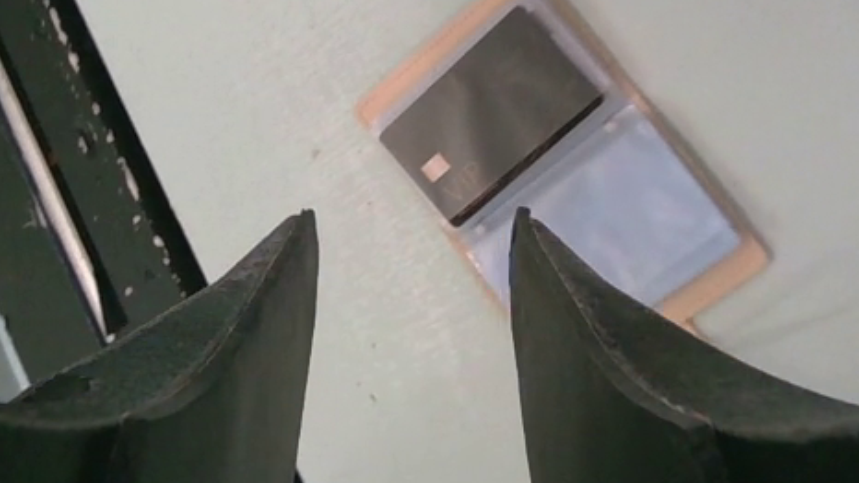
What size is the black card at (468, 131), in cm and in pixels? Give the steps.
Real span: about 8.4 cm
Opposite edges: (414, 179), (562, 51)
Span in the image = sqrt((562 - 414)^2 + (179 - 51)^2) = 196 px
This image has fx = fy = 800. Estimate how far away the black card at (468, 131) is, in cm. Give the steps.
Depth = focal length * real span / span in the image = 800 * 8.4 / 196 = 34.3 cm
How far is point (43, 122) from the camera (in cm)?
44.1
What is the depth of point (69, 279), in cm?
43.0
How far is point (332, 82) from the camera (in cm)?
37.8
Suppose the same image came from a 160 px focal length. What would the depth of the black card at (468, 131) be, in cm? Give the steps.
Depth = focal length * real span / span in the image = 160 * 8.4 / 196 = 6.9 cm
